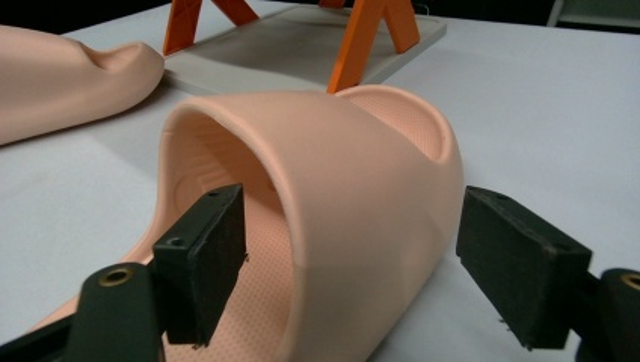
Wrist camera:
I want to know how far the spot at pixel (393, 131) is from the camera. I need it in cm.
Looks like 13.6 cm.

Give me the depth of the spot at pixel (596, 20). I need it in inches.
About 59.1 in from the camera.

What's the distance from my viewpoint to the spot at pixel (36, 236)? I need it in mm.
The depth is 188 mm.

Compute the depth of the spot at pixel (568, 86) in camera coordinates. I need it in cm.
25.8 cm, roughly.

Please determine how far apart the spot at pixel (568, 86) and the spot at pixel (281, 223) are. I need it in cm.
roughly 25.4 cm

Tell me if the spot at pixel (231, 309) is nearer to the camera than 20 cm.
yes

